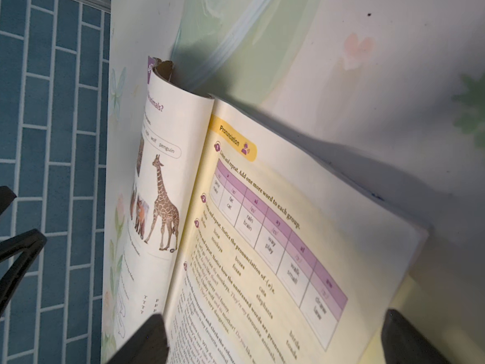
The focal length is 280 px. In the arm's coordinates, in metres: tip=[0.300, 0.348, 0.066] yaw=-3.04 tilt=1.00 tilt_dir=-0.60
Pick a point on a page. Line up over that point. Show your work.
Page: at (294, 262)
Going straight down, the gripper lands at: (353, 290)
Gap right in the image ≈ -0.032 m
Gap up in the image ≈ 0.006 m
Image right, in the arm's axes = (cos(yaw), sin(yaw)) = (cos(-3.04), sin(-3.04)) = (-0.995, -0.101)
Image up, in the arm's axes = (-sin(yaw), cos(yaw)) = (0.101, -0.995)
Move = gap right × image right + gap up × image up = -0.032 × (-0.995, -0.101) + 0.006 × (0.101, -0.995) = (0.032, -0.003) m
Goal = tip + move = (0.300, 0.348) + (0.032, -0.003) = (0.332, 0.345) m
Length of the move = √(0.032² + (-0.003)²) = 0.032 m
Lined up before the move (within 0.02 m)? 0.032 ≥ 0.02, so no
